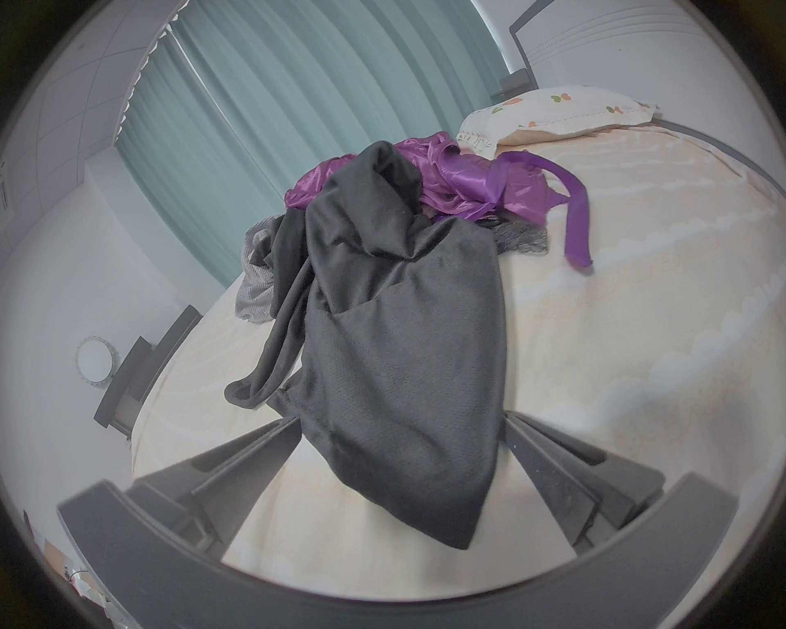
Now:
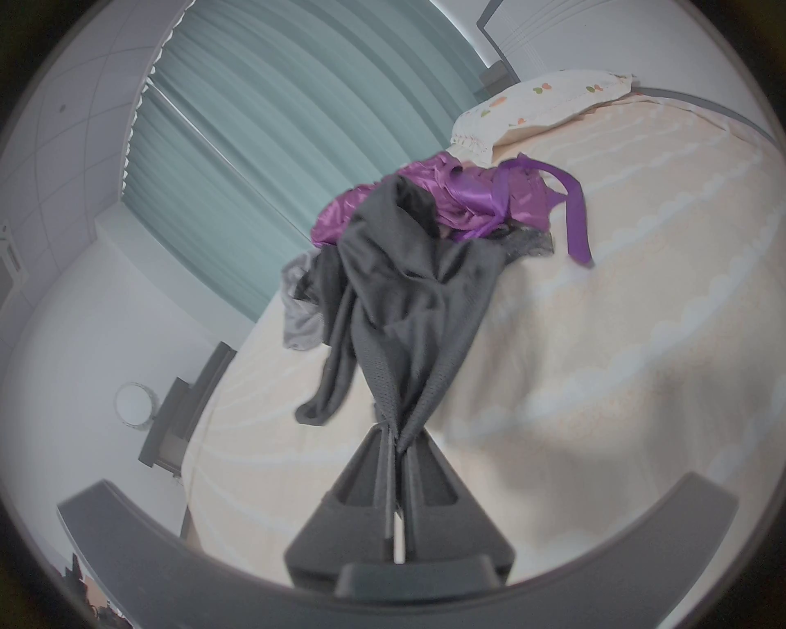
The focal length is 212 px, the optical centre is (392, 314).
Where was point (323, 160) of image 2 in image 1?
[323, 132]
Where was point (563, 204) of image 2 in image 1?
[564, 205]
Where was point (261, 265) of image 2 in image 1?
[241, 231]
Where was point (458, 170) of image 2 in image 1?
[454, 151]
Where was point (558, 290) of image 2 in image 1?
[548, 295]
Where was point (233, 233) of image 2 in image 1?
[217, 192]
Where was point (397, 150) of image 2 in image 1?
[399, 132]
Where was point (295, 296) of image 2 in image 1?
[253, 262]
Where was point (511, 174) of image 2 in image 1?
[512, 166]
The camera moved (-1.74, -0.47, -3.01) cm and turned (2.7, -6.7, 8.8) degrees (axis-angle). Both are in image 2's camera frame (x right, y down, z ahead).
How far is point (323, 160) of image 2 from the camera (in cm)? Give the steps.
In image 1: (323, 132)
Lens distortion: too large to triangulate
Estimated depth ≈ 116.3 cm
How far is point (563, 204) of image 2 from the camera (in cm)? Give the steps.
In image 1: (564, 205)
Lens distortion: too large to triangulate
Estimated depth ≈ 16.4 cm
